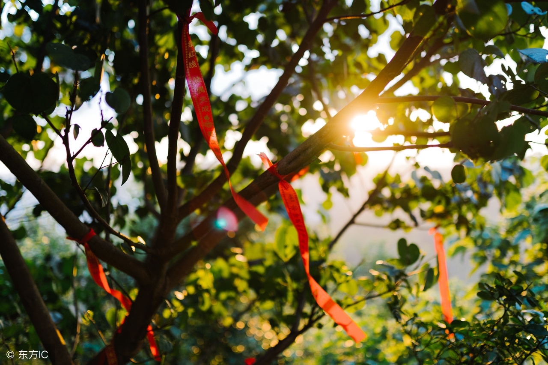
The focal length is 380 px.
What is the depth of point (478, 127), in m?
0.585
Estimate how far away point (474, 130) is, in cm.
59.7
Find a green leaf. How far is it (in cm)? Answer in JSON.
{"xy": [119, 153], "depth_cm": 67.5}
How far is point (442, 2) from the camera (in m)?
0.604
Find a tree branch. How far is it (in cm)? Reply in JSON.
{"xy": [287, 164], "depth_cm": 77.9}
